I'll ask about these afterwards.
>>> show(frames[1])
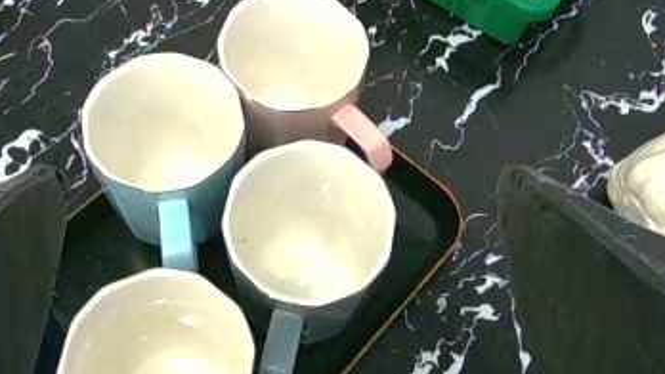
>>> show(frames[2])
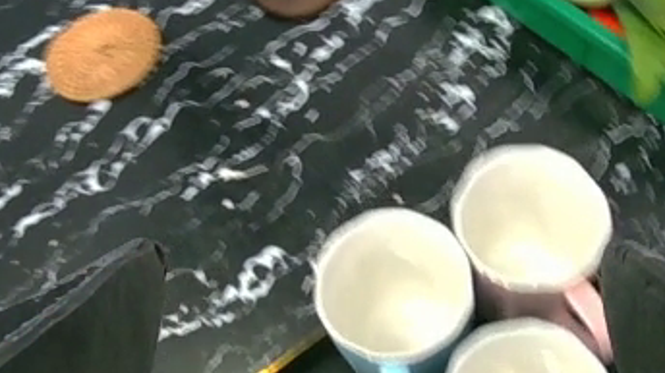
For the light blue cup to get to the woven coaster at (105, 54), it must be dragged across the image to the left.
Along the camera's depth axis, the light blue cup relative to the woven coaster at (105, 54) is closer.
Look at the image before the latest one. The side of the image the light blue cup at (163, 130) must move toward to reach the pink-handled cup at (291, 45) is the right.
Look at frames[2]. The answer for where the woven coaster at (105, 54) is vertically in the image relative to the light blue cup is up.
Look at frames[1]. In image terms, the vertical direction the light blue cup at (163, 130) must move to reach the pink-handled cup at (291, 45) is up.
